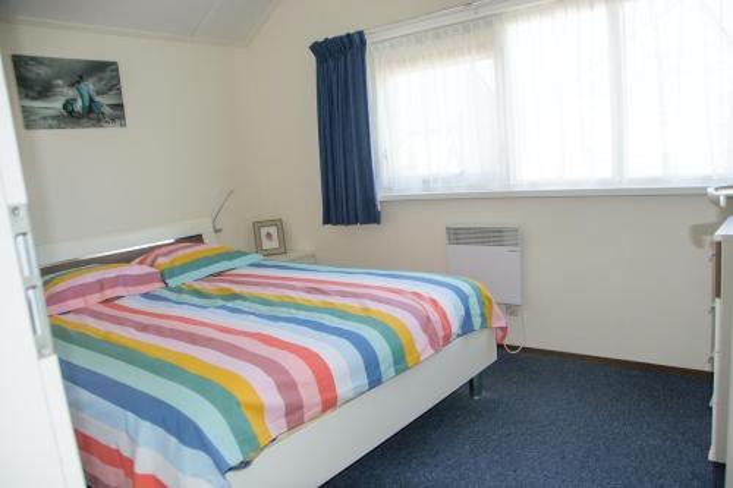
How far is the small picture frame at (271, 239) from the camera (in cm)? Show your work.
Edge pixels: (269, 219), (269, 255)
Physical span ~ 29.1 cm
Span in pixels = 255 - 219 = 36 px
Focal length ~ 560 px
Depth = focal length * physical span / span in pixels = 560 * 29.1 / 36 = 452.7 cm
